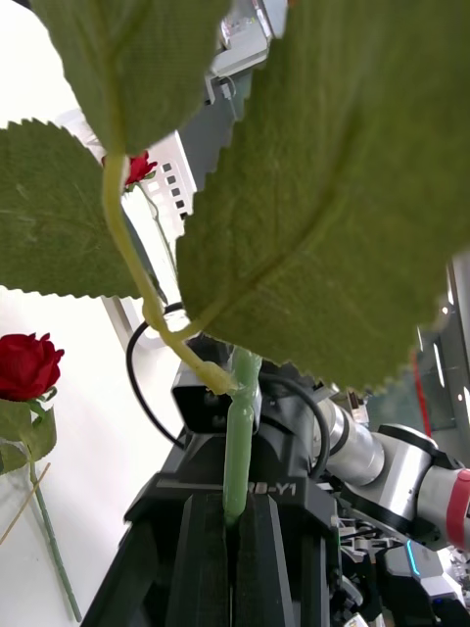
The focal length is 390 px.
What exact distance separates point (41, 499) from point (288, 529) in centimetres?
32.3

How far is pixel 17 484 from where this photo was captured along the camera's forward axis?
38.1 cm

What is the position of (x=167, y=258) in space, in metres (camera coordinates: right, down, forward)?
(-0.136, -0.117, 0.808)

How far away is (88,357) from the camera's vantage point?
20.74 inches

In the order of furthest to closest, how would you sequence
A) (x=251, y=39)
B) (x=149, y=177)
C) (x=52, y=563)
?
1. (x=251, y=39)
2. (x=149, y=177)
3. (x=52, y=563)

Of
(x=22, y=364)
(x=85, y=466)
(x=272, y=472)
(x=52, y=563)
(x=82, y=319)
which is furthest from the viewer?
(x=82, y=319)

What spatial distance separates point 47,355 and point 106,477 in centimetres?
21.5

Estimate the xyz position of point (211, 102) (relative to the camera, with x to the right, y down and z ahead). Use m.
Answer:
(-0.259, -2.618, 4.718)

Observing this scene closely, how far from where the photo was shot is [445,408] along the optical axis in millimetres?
5173

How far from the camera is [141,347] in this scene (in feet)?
2.160

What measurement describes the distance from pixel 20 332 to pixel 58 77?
0.436 meters

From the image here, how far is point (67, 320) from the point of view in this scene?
1.651 ft

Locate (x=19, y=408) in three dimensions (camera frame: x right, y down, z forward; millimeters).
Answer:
(-204, 90, 363)

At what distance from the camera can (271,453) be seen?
232 millimetres

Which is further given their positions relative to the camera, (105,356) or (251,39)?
(251,39)

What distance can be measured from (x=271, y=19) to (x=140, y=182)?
151.03 inches

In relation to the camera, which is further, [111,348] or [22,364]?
[111,348]

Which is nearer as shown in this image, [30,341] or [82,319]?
[30,341]

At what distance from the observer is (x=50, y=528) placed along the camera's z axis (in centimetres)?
40.2

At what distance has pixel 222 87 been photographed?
16.545ft

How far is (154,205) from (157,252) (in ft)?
0.313

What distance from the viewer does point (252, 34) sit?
3.850 meters

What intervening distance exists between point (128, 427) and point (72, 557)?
18.3cm
